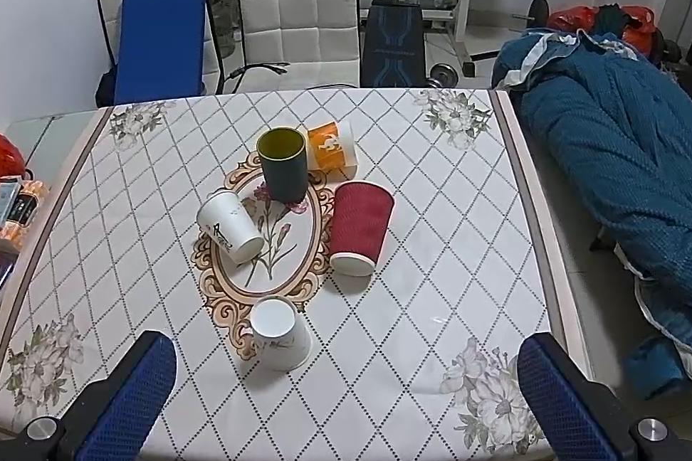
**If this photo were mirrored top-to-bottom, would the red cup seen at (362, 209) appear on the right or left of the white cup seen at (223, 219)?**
right

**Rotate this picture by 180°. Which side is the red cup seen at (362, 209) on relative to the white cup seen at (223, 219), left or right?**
left

